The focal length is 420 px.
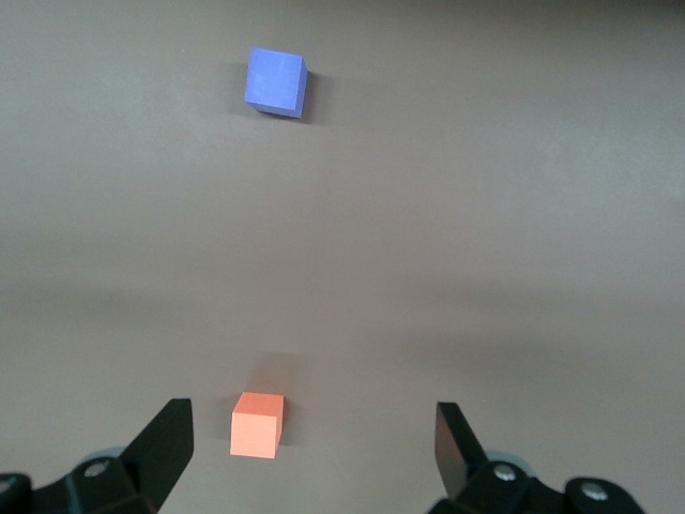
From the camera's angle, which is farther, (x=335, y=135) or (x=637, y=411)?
(x=637, y=411)

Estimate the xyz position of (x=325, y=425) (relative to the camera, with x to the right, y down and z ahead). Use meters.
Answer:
(-0.029, 0.248, 0.615)

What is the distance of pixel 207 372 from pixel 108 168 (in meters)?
0.311

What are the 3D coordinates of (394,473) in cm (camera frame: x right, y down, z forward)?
(7.5, 32.9, 62.9)

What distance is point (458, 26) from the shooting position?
516mm

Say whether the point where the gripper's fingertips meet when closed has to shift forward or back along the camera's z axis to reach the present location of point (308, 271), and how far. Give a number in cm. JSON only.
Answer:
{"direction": "forward", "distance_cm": 40.8}

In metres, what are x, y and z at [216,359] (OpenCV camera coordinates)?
(-0.185, 0.145, 0.596)

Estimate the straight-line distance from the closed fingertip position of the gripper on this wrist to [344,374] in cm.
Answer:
44.9

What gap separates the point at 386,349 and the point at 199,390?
28.1cm

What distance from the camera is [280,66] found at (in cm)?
46.7

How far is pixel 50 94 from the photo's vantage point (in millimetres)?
530

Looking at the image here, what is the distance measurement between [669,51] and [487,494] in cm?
65.0

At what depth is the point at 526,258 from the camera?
0.568m

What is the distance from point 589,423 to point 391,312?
0.347m

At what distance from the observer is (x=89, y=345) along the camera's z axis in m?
0.592

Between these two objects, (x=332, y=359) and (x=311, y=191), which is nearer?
(x=311, y=191)

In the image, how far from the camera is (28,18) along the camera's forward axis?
51.4 centimetres

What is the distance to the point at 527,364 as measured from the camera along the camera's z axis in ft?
1.957

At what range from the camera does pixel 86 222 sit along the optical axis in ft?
1.836

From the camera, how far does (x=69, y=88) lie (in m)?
0.529

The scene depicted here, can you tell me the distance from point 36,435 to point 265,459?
1.135 feet

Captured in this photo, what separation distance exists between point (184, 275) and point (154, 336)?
103mm

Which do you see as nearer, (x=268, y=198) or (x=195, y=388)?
(x=268, y=198)

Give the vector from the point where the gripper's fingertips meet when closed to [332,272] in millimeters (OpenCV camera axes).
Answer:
(-7, -41, 409)

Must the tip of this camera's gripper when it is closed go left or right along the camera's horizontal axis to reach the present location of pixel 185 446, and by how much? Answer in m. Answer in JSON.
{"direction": "left", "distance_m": 0.047}
